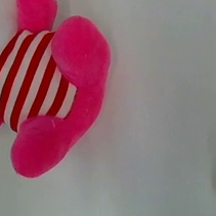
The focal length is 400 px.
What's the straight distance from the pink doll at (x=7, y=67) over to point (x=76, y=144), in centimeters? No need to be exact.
I'd say 9 cm.
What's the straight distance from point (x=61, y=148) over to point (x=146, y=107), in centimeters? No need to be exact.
I'd say 8 cm.
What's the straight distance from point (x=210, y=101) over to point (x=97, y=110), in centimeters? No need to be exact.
I'd say 9 cm.
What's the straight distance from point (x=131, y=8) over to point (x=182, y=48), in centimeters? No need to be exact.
I'd say 5 cm.
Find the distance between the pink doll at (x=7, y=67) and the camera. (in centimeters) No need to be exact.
About 28 cm from the camera.
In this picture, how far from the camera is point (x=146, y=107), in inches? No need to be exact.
The depth is 13 in.
